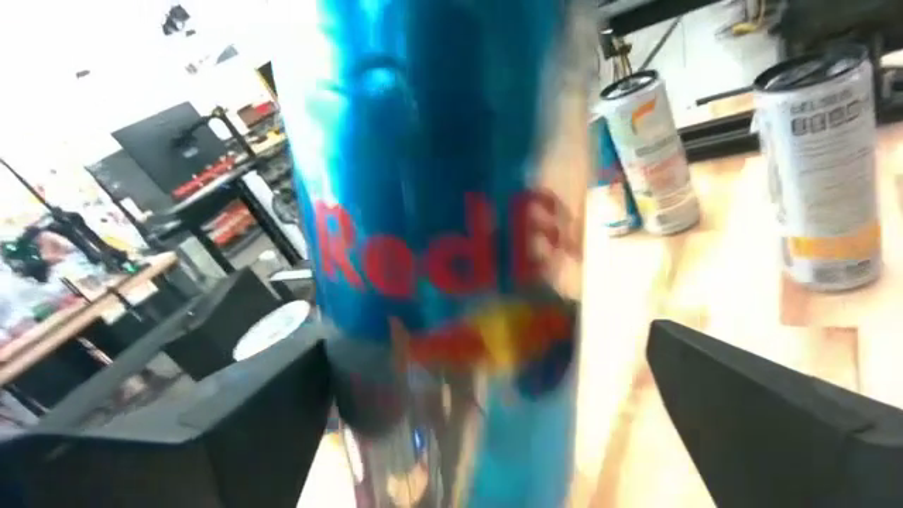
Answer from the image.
gripper-frame offset to the white can near column 813, row 91?
a. 0.193m to the left / 0.057m up / 0.178m forward b. 0.193m to the right / 0.057m down / 0.178m forward c. 0.193m to the right / 0.057m up / 0.178m forward d. 0.193m to the left / 0.057m down / 0.178m forward
c
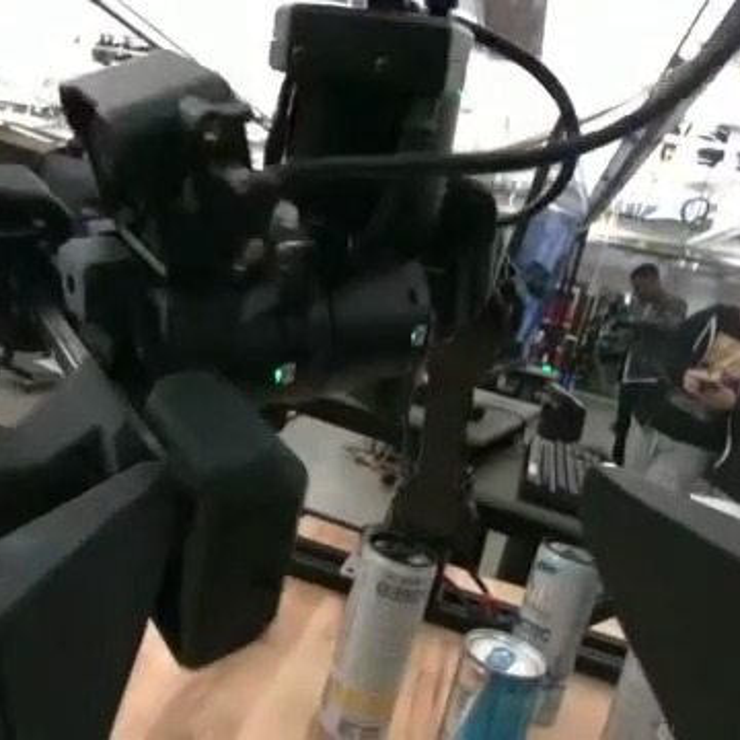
gripper-frame offset to the can near column 502, row 664?
a. 0.103m to the left / 0.253m up / 0.229m forward b. 0.103m to the right / 0.253m down / 0.229m forward c. 0.103m to the right / 0.253m up / 0.229m forward d. 0.103m to the left / 0.253m down / 0.229m forward
b
